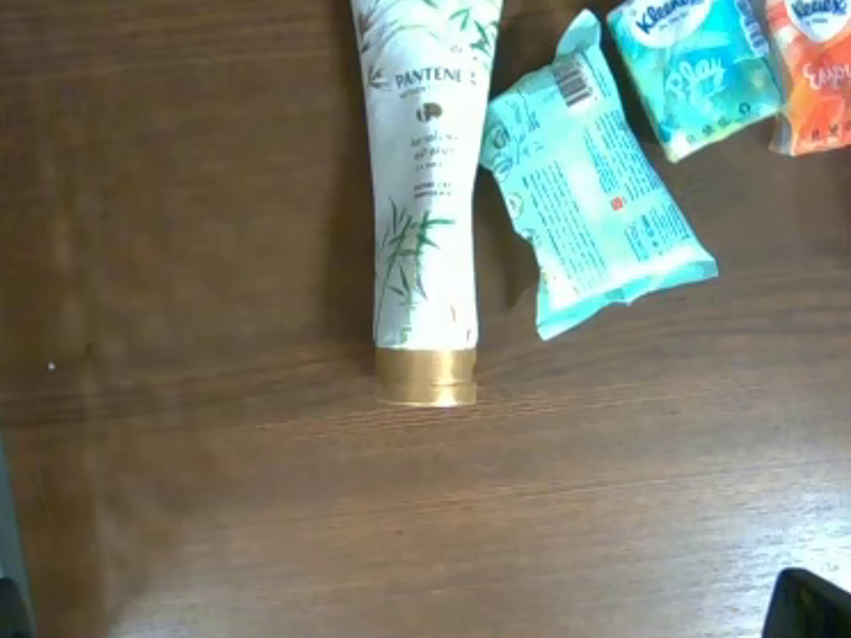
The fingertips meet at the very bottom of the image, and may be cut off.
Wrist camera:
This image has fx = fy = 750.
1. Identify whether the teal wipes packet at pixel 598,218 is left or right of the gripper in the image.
Right.
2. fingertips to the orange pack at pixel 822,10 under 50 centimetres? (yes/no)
Yes.
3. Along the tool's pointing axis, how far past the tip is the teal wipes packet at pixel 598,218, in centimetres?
About 25.0 centimetres.
